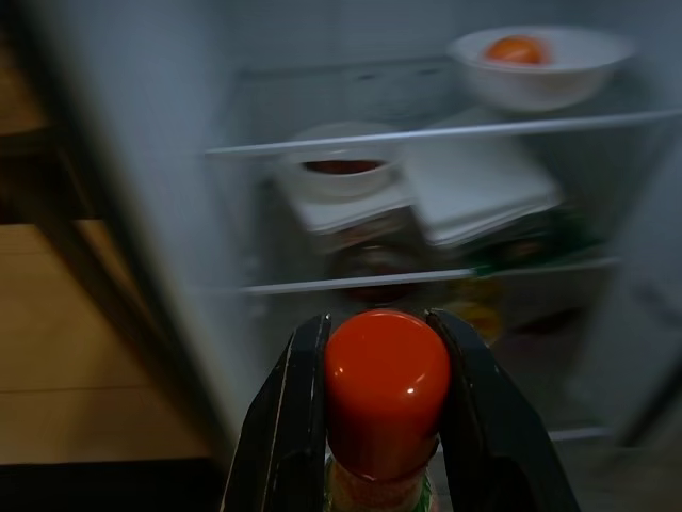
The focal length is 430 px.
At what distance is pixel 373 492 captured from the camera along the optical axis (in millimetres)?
97

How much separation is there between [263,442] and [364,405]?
0.059ft

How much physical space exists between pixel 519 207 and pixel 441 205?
0.090m

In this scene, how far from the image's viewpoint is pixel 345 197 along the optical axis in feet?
1.832

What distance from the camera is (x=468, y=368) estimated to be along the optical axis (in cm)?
7.9

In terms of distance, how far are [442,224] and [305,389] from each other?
1.495ft

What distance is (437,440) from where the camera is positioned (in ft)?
0.285

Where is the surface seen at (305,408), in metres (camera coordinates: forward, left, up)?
(0.071, 0.006, -0.026)

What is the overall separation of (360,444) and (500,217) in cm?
47.2

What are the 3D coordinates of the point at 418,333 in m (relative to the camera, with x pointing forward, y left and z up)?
(0.085, -0.015, -0.016)

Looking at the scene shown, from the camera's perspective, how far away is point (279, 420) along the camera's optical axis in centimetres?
7.0

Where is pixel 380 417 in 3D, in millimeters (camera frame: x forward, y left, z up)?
(75, -7, -29)

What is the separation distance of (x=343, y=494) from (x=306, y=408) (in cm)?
4.9

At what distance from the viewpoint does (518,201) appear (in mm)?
507

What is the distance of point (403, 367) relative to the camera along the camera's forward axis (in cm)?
7.8

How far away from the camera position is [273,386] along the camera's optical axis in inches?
3.01

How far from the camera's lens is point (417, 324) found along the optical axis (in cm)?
8.7
